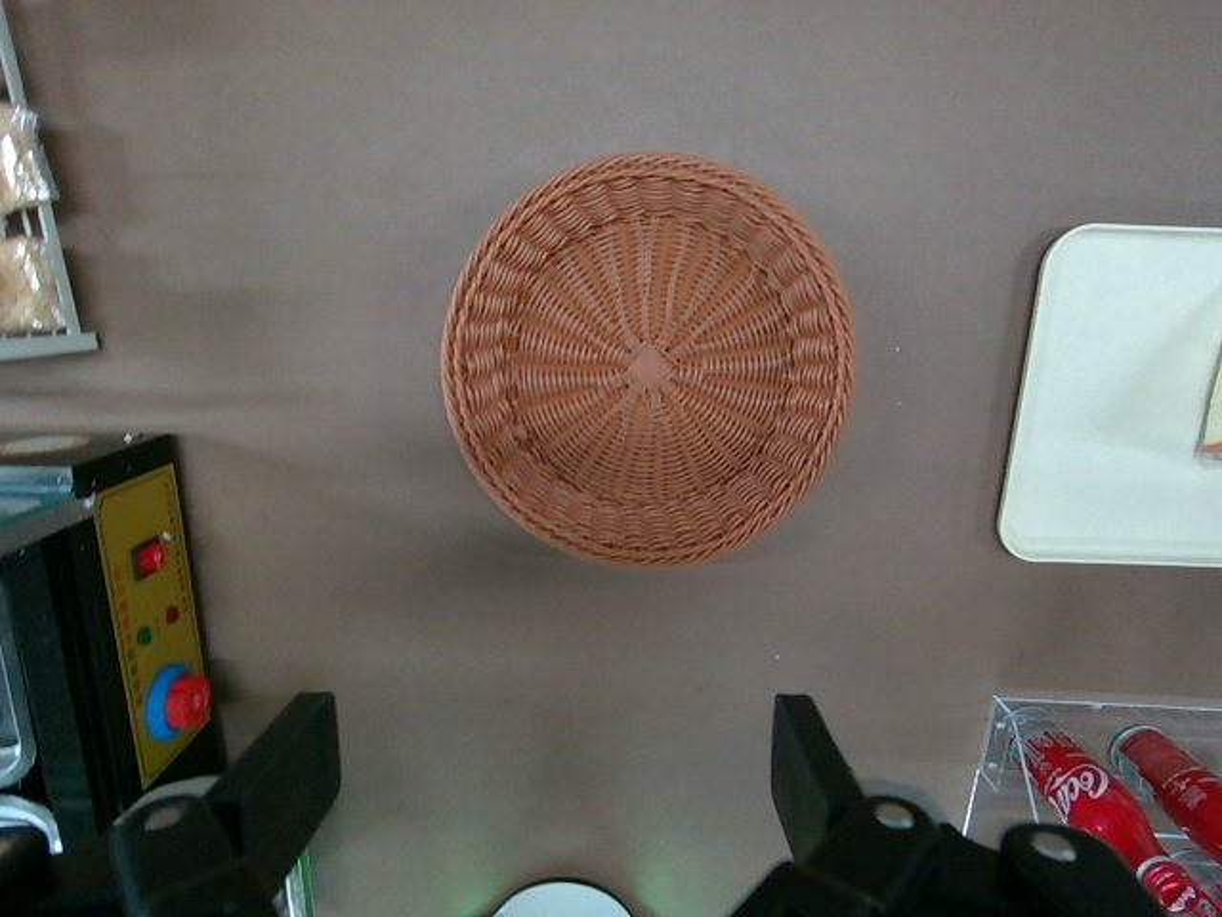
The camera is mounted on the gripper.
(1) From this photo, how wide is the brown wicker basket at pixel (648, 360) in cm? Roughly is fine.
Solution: I'd put it at 29 cm.
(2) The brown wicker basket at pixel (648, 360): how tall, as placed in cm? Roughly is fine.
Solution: Its top is 5 cm up.
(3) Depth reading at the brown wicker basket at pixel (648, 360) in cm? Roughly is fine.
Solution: 57 cm from the camera.
